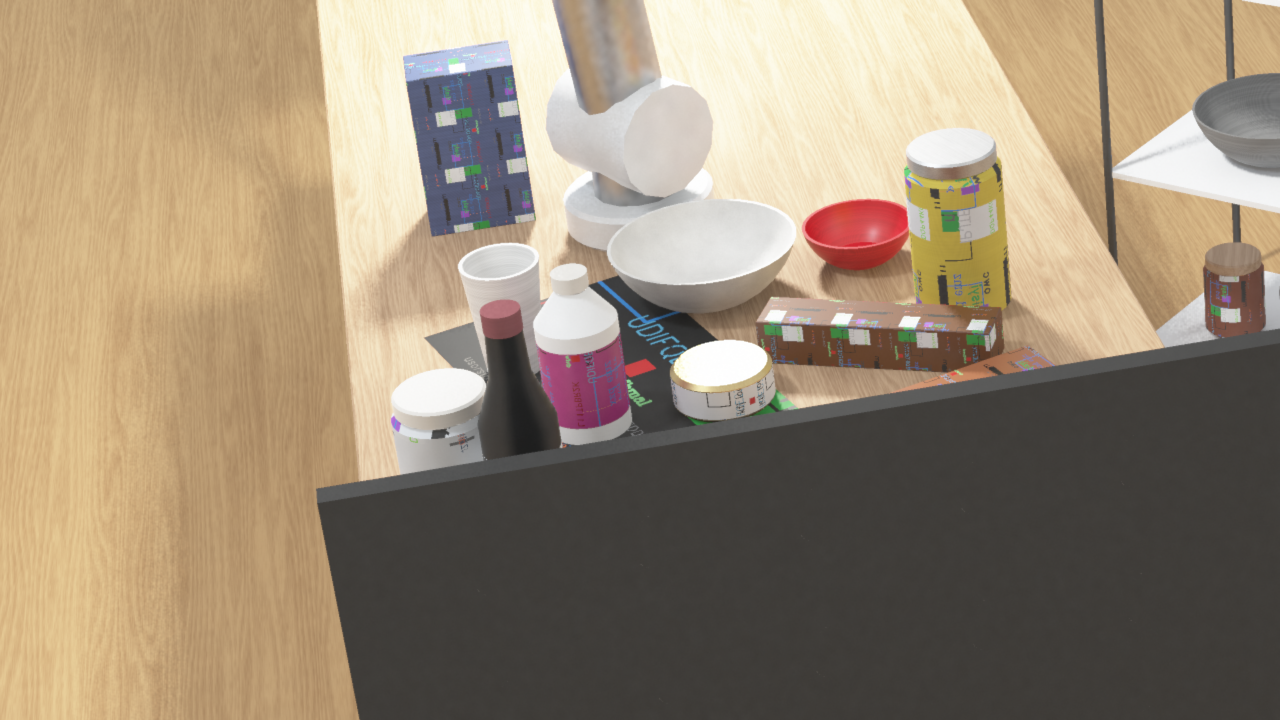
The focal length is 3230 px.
> Tell me how far into the scene the point at (509, 95) sits, measured from the camera. Report lengths in m. Round it.
The depth of the point at (509, 95) is 3.0 m.
> Give the depth of the point at (922, 34) relative to the camera. Report lengths in m. Round it.
Looking through the camera, the point at (922, 34) is about 3.3 m away.
> Please give distance of the box near (469, 137) from the point at (1042, 355). Report lengths in m. Round it.
Straight-line distance, the box near (469, 137) to the point at (1042, 355): 0.6 m.
> Depth-wise, how much farther is the point at (171, 28) than the bottle near (582, 359) in m? Round it.
The point at (171, 28) is farther from the camera than the bottle near (582, 359) by 2.9 m.
> Distance from the bowl near (703, 253) to the bottle near (582, 359) in m? Round it.
As the crow flies, the bottle near (582, 359) to the bowl near (703, 253) is 0.3 m.
> Tell me the distance between the camera and the point at (679, 26). Report lengths in m. Round it.
The picture puts the point at (679, 26) at a depth of 3.4 m.
